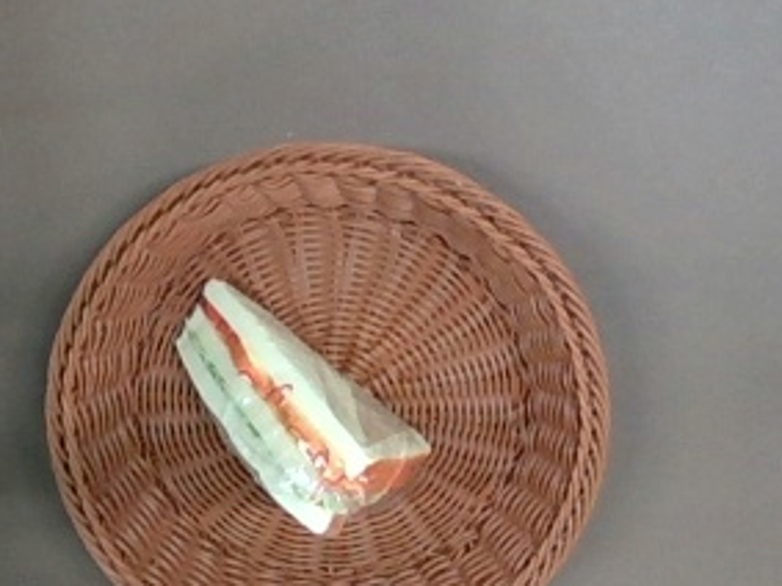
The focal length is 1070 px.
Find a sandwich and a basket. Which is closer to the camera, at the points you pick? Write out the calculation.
Sandwich: at (291, 407), depth ~ 51.2 cm
Basket: at (479, 532), depth ~ 60.3 cm
Comparison: 51.2 < 60.3
Closer to the camera: sandwich
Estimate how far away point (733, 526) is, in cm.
63.1
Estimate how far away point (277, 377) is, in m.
0.522
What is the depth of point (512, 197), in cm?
58.9
